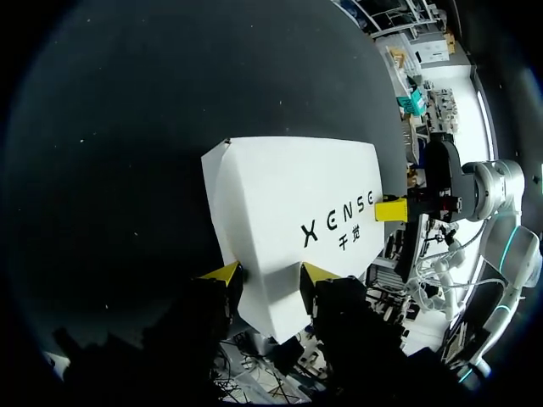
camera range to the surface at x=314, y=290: 7.8 centimetres
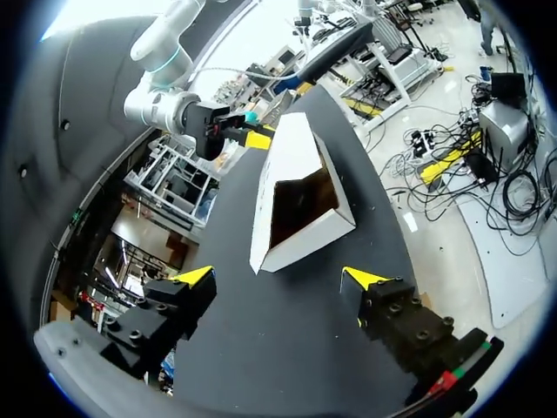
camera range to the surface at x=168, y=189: 298.3 centimetres
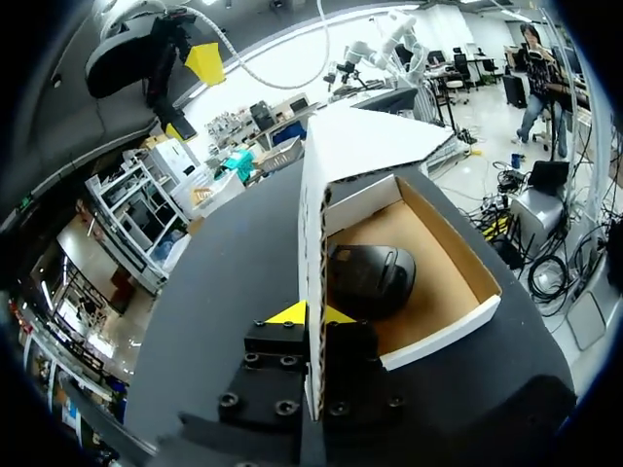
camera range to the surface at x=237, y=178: 140.2 centimetres
